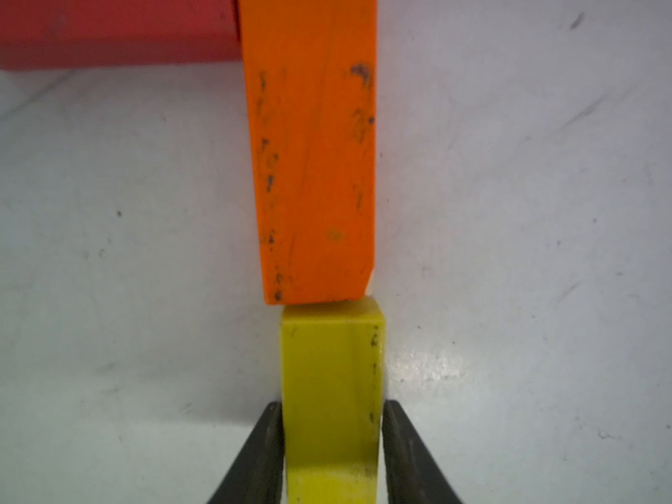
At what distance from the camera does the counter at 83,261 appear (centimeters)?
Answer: Depth: 7.4 centimeters.
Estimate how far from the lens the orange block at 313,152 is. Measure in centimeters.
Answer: Close to 5.9 centimeters.
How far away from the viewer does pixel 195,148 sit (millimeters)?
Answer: 70 millimeters or so.
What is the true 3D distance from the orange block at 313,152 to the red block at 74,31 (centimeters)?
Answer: Somewhere around 4.8 centimeters.
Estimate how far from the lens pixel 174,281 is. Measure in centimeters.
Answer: Roughly 7.8 centimeters.
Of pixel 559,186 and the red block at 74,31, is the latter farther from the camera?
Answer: no
